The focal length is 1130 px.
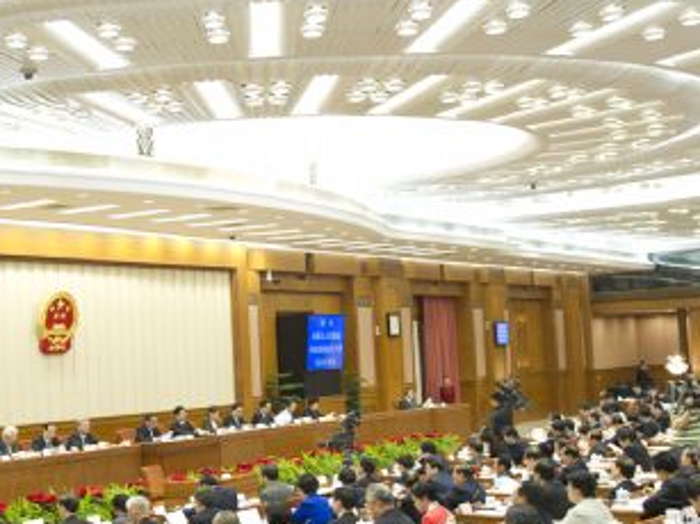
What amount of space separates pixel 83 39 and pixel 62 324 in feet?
32.5

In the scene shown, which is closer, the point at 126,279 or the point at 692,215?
the point at 126,279

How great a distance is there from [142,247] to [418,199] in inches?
206

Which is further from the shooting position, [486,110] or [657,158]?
[657,158]

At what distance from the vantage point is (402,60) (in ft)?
33.3

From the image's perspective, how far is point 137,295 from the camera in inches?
784

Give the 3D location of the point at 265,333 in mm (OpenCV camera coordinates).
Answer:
(-1692, 1441, 22610)

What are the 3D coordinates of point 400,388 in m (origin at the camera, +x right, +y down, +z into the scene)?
(1.13, 2.86, 25.53)

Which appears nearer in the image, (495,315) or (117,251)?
(117,251)

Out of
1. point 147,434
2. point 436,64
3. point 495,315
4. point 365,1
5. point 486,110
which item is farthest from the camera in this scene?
point 495,315

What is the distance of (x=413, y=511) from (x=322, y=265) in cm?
1518

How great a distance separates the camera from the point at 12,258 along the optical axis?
17477mm

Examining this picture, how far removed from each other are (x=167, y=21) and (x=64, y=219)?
8.87 meters

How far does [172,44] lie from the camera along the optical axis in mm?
9266

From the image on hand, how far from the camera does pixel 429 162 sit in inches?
726

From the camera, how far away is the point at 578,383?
1369 inches

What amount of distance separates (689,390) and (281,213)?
37.0 ft

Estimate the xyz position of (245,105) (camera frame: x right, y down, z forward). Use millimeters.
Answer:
(-1144, -1697, 12354)

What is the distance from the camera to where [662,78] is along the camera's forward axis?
11688 mm

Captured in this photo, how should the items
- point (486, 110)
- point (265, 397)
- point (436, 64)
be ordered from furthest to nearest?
point (265, 397), point (486, 110), point (436, 64)

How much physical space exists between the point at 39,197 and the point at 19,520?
4.25 m

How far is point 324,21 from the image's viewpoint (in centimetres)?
881

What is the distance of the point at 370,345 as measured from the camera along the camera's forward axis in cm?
2518
